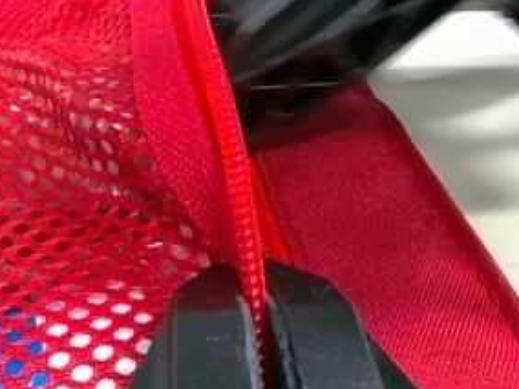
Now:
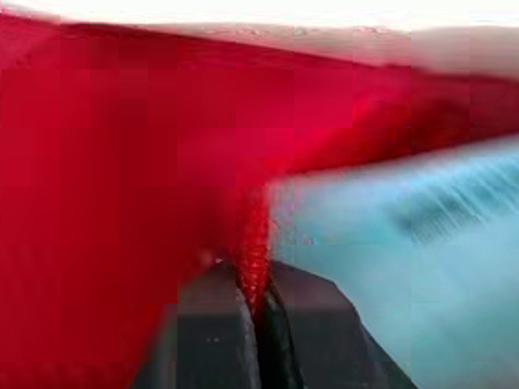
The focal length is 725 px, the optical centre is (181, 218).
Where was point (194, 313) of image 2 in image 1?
on the gripper
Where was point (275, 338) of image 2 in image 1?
on the gripper
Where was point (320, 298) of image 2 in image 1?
on the gripper
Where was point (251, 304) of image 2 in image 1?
on the gripper
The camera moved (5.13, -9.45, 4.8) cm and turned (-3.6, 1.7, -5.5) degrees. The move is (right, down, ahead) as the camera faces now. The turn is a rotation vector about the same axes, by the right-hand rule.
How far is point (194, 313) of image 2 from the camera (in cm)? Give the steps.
Match in image 1: it moves with the camera, so can't triangulate
Estimated depth ≈ 7.3 cm
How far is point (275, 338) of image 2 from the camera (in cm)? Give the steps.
Match in image 1: it moves with the camera, so can't triangulate
Estimated depth ≈ 7.2 cm
